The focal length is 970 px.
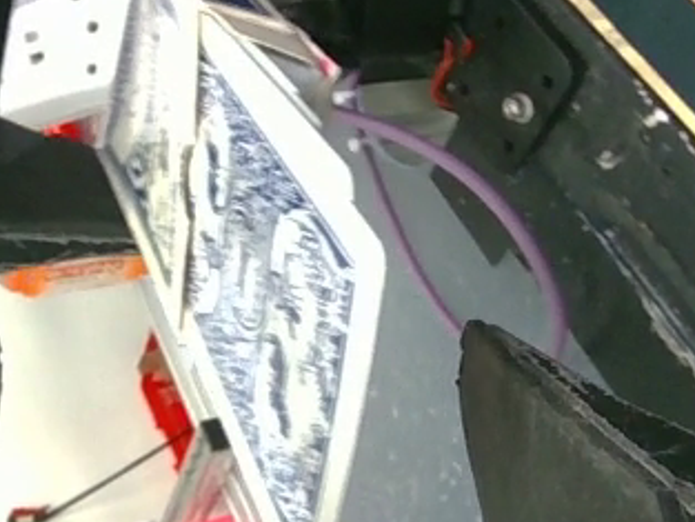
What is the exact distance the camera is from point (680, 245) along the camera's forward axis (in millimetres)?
402

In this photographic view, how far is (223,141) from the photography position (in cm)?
18.3

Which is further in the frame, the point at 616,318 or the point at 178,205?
the point at 616,318

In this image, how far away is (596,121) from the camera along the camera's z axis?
16.82 inches

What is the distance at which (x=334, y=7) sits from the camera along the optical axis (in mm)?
408

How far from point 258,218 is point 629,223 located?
28.0cm

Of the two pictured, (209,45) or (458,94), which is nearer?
(209,45)

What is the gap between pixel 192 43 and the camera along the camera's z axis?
0.619 ft

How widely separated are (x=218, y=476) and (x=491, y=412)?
2.441ft

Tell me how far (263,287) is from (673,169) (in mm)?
266

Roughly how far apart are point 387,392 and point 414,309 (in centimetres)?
6.7

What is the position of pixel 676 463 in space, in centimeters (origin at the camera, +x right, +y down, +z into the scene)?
(3.1, 1.9, 9.7)

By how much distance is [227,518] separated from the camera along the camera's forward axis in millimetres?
853

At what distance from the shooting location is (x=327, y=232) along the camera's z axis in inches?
6.33

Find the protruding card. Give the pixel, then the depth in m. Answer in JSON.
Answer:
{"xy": [269, 283], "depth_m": 0.176}

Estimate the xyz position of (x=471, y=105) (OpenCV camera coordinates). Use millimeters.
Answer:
(60, -77, 484)

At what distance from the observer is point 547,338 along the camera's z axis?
474 mm
